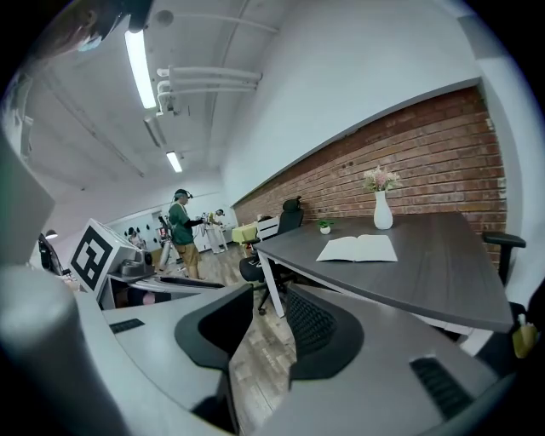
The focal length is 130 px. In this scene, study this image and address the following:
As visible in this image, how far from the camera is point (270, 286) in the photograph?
1.040m

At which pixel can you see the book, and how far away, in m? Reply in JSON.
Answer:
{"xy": [358, 247], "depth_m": 0.475}

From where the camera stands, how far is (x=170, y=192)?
4008 mm

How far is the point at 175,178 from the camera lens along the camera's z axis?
13.300 feet

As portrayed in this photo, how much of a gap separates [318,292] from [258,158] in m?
2.178

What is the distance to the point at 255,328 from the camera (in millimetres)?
999

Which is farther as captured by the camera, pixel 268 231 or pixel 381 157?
pixel 268 231

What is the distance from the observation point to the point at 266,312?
1172 mm

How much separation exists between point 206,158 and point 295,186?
390.5cm

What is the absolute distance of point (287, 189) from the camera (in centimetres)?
176.0

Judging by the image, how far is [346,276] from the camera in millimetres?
353

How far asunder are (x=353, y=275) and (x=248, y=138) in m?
2.477

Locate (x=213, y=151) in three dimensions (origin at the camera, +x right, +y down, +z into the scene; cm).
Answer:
(-178.4, -225.7, 357.0)

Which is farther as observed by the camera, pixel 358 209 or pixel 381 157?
pixel 358 209

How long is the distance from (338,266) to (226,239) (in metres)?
4.772

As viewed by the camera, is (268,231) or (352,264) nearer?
(352,264)

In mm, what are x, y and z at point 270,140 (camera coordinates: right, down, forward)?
(5, -1098, 1540)

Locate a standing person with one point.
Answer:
[182,231]

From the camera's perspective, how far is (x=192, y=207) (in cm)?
440.4
